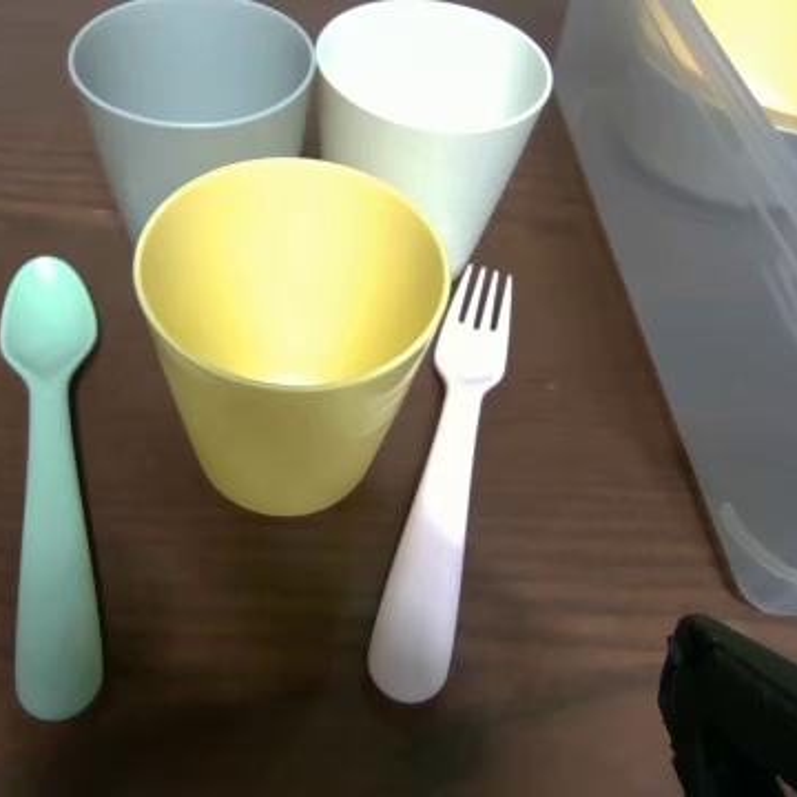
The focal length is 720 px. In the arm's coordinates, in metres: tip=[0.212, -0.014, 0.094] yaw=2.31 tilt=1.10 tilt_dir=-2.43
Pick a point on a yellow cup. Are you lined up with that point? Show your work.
Yellow cup: pixel (293, 257)
Where the gripper would land, going straight down: (280, 786)
Offset right in the image: about -0.002 m
Offset up in the image: about 0.127 m
Image right, in the arm's axes = (cos(yaw), sin(yaw)) = (cos(2.31), sin(2.31)) = (-0.674, 0.739)
Image up, in the arm's axes = (-sin(yaw), cos(yaw)) = (-0.739, -0.674)
Move = offset right * image right + offset up * image up = -0.002 * (-0.674, 0.739) + 0.127 * (-0.739, -0.674) = (-0.093, -0.087) m
Goal = tip + move = (0.212, -0.014) + (-0.093, -0.087) = (0.119, -0.101) m
Distance to move = sqrt((-0.093)^2 + (-0.087)^2) = 0.127 m
Lined up (within 0.02 m)? 0.127 >= 0.02, so no
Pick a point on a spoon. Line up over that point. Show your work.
Spoon: pixel (47, 317)
Where the gripper would land, going straight down: (280, 786)
Offset right in the image: about -0.086 m
Offset up in the image: about 0.142 m
Image right, in the arm's axes = (cos(yaw), sin(yaw)) = (cos(2.31), sin(2.31)) = (-0.674, 0.739)
Image up, in the arm's axes = (-sin(yaw), cos(yaw)) = (-0.739, -0.674)
Move = offset right * image right + offset up * image up = -0.086 * (-0.674, 0.739) + 0.142 * (-0.739, -0.674) = (-0.047, -0.159) m
Goal = tip + move = (0.212, -0.014) + (-0.047, -0.159) = (0.165, -0.173) m
Distance to move = sqrt((-0.047)^2 + (-0.159)^2) = 0.166 m
Lined up already (within 0.02 m)? 0.166 >= 0.02, so no
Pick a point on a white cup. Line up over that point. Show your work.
White cup: pixel (435, 87)
Where the gripper would land, going straight down: (280, 786)
Offset right in the image: about 0.047 m
Offset up in the image: about 0.217 m
Image right, in the arm's axes = (cos(yaw), sin(yaw)) = (cos(2.31), sin(2.31)) = (-0.674, 0.739)
Image up, in the arm's axes = (-sin(yaw), cos(yaw)) = (-0.739, -0.674)
Move = offset right * image right + offset up * image up = 0.047 * (-0.674, 0.739) + 0.217 * (-0.739, -0.674) = (-0.192, -0.112) m
Goal = tip + move = (0.212, -0.014) + (-0.192, -0.112) = (0.020, -0.126) m
Distance to move = sqrt((-0.192)^2 + (-0.112)^2) = 0.222 m
Lined up already (within 0.02 m)? 0.222 >= 0.02, so no
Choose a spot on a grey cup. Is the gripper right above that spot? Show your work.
Grey cup: pixel (189, 67)
Where the gripper would land, going straight down: (280, 786)
Offset right in the image: about -0.041 m
Offset up in the image: about 0.213 m
Image right, in the arm's axes = (cos(yaw), sin(yaw)) = (cos(2.31), sin(2.31)) = (-0.674, 0.739)
Image up, in the arm's axes = (-sin(yaw), cos(yaw)) = (-0.739, -0.674)
Move = offset right * image right + offset up * image up = -0.041 * (-0.674, 0.739) + 0.213 * (-0.739, -0.674) = (-0.130, -0.174) m
Goal = tip + move = (0.212, -0.014) + (-0.130, -0.174) = (0.082, -0.188) m
Distance to move = sqrt((-0.130)^2 + (-0.174)^2) = 0.217 m
Lined up (within 0.02 m)? 0.217 >= 0.02, so no
